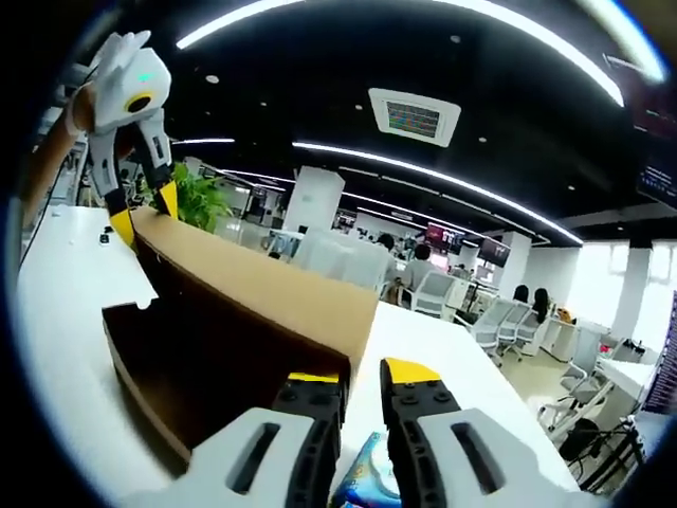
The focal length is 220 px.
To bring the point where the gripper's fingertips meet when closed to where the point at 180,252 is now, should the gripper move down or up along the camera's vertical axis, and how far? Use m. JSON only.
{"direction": "up", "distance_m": 0.059}

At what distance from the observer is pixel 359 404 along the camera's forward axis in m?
0.31

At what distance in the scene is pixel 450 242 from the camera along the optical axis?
3.19 metres

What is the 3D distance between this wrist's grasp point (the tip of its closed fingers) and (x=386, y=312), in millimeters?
769

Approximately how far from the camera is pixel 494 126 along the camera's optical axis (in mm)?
1865

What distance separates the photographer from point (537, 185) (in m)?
2.51

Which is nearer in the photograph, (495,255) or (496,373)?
(496,373)

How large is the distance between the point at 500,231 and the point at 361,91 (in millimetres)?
4519

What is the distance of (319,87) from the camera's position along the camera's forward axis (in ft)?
7.03

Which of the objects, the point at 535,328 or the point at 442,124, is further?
the point at 535,328

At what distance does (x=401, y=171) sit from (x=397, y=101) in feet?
7.18

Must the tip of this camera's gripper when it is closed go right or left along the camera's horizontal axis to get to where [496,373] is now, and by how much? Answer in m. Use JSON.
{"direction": "right", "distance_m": 0.423}

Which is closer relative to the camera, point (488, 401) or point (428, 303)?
point (488, 401)

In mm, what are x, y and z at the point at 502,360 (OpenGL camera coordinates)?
(2174, -1498, -2486)

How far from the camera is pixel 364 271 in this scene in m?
1.12

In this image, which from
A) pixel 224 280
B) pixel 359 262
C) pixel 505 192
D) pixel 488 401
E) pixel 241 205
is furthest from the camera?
pixel 241 205

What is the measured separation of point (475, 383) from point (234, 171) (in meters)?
5.68

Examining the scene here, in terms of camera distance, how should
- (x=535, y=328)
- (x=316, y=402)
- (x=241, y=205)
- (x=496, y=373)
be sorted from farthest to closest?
(x=241, y=205), (x=535, y=328), (x=496, y=373), (x=316, y=402)

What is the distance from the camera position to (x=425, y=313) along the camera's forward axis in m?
2.55

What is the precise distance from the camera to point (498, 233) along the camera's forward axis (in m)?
4.61

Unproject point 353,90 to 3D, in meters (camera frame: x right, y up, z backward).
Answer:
(-0.010, 1.996, -2.105)

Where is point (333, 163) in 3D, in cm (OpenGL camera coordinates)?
(-43.7, 198.3, -436.3)

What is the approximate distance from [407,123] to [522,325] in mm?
3134

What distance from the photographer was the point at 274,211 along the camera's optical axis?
4583 millimetres

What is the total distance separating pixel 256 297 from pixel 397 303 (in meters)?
2.82

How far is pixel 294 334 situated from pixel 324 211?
174.31 inches

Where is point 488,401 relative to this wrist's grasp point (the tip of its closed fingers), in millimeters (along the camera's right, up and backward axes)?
(292, -271, -233)
